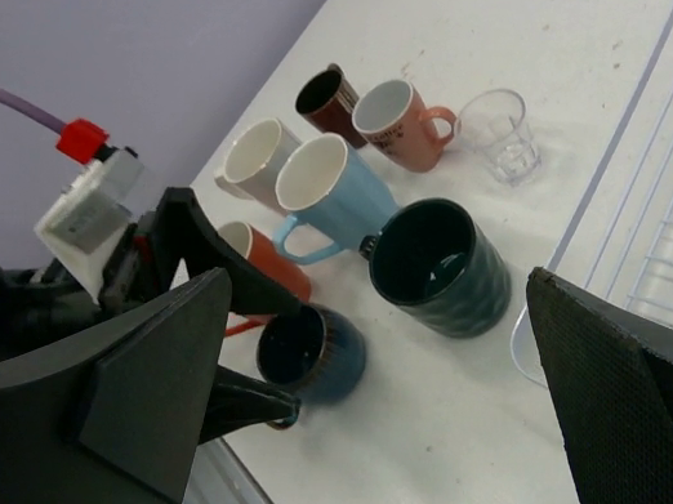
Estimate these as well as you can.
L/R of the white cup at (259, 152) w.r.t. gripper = left
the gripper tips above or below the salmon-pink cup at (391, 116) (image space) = below
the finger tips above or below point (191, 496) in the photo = above
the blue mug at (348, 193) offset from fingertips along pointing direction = 20.3cm
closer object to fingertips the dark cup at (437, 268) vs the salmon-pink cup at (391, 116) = the dark cup
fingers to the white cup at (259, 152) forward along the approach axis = 30.6cm
